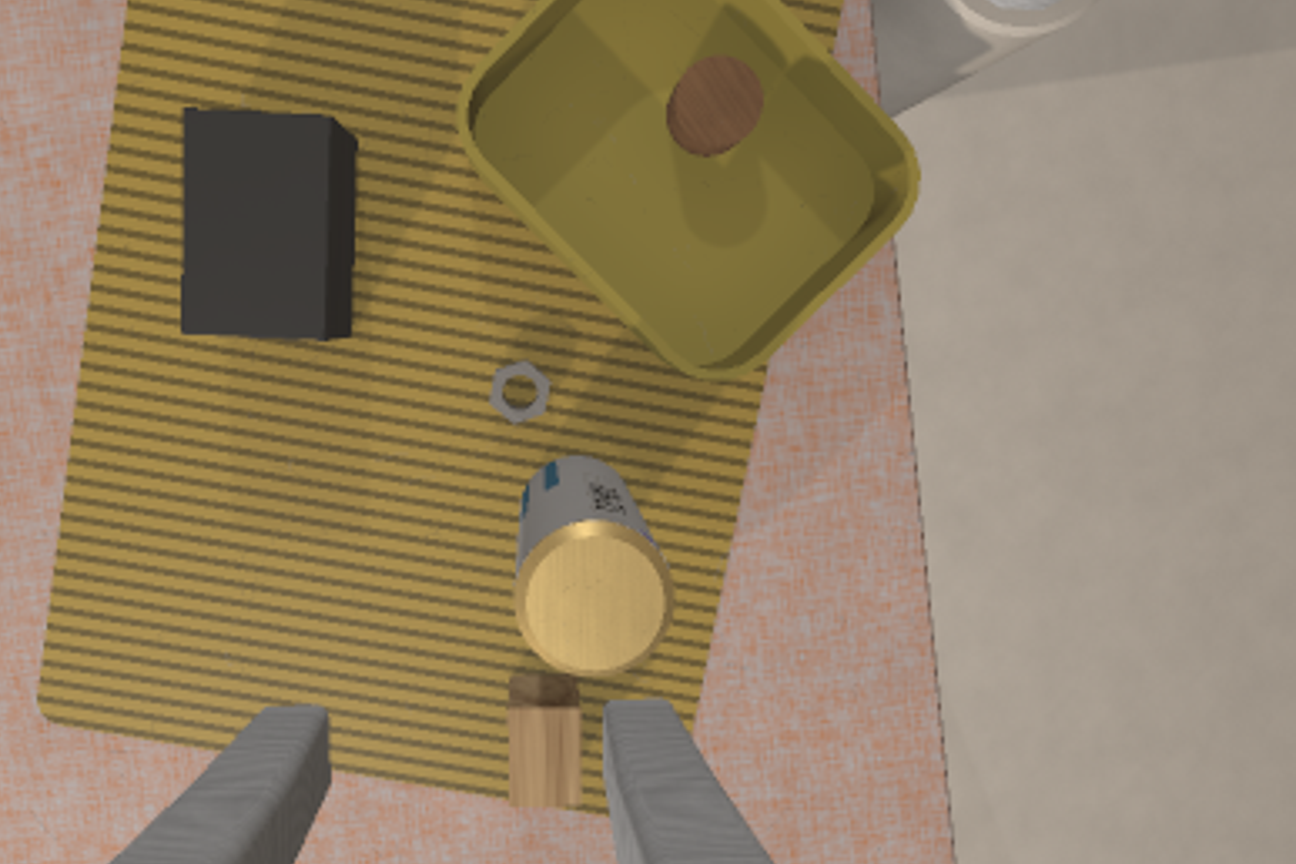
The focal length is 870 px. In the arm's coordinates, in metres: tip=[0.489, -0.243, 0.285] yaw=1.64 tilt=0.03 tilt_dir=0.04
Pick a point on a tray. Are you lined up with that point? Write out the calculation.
Tray: at (658, 195)
Spot straight below the gripper: (515, 433)
Gap right in the picture ≈ 0.068 m
Gap up in the picture ≈ 0.110 m
Picture right, in the arm's axes = (cos(yaw), sin(yaw)) = (cos(1.64), sin(1.64)) = (-0.069, 0.998)
Picture up, in the arm's axes = (-sin(yaw), cos(yaw)) = (-0.998, -0.069)
Move = gap right · picture right + gap up · picture up = 0.068 · (-0.069, 0.998) + 0.110 · (-0.998, -0.069) = (-0.114, 0.060) m
Target = tip + move = (0.489, -0.243) + (-0.114, 0.060) = (0.375, -0.183) m
Length of the move = √((-0.114)² + 0.060²) = 0.129 m
Lined up (within 0.02 m)? 0.129 ≥ 0.02, so no
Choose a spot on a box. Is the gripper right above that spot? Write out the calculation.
Box: at (266, 226)
Spot straight below the gripper: (515, 433)
Gap right in the picture ≈ -0.097 m
Gap up in the picture ≈ 0.094 m
Picture right, in the arm's axes = (cos(yaw), sin(yaw)) = (cos(1.64), sin(1.64)) = (-0.069, 0.998)
Picture up, in the arm's axes = (-sin(yaw), cos(yaw)) = (-0.998, -0.069)
Move = gap right · picture right + gap up · picture up = -0.097 · (-0.069, 0.998) + 0.094 · (-0.998, -0.069) = (-0.087, -0.103) m
Target = tip + move = (0.489, -0.243) + (-0.087, -0.103) = (0.402, -0.346) m
Length of the move = √((-0.087)² + (-0.103)²) = 0.135 m
Lined up (within 0.02 m)? 0.135 ≥ 0.02, so no
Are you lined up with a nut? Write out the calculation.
Nut: at (520, 410)
Spot straight below the gripper: (515, 433)
Gap right in the picture ≈ 0.003 m
Gap up in the picture ≈ 0.013 m
Picture right, in the arm's axes = (cos(yaw), sin(yaw)) = (cos(1.64), sin(1.64)) = (-0.069, 0.998)
Picture up, in the arm's axes = (-sin(yaw), cos(yaw)) = (-0.998, -0.069)
Move = gap right · picture right + gap up · picture up = 0.003 · (-0.069, 0.998) + 0.013 · (-0.998, -0.069) = (-0.013, 0.002) m
Target = tip + move = (0.489, -0.243) + (-0.013, 0.002) = (0.476, -0.241) m
Length of the move = √((-0.013)² + 0.002²) = 0.013 m
Lined up (within 0.02 m)? 0.013 < 0.02, so yes
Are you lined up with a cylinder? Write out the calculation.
Cylinder: at (714, 105)
Spot straight below the gripper: (515, 433)
Gap right in the picture ≈ 0.089 m
Gap up in the picture ≈ 0.143 m
Picture right, in the arm's axes = (cos(yaw), sin(yaw)) = (cos(1.64), sin(1.64)) = (-0.069, 0.998)
Picture up, in the arm's axes = (-sin(yaw), cos(yaw)) = (-0.998, -0.069)
Move = gap right · picture right + gap up · picture up = 0.089 · (-0.069, 0.998) + 0.143 · (-0.998, -0.069) = (-0.149, 0.079) m
Target = tip + move = (0.489, -0.243) + (-0.149, 0.079) = (0.340, -0.164) m
Length of the move = √((-0.149)² + 0.079²) = 0.169 m
Lined up (within 0.02 m)? 0.169 ≥ 0.02, so no
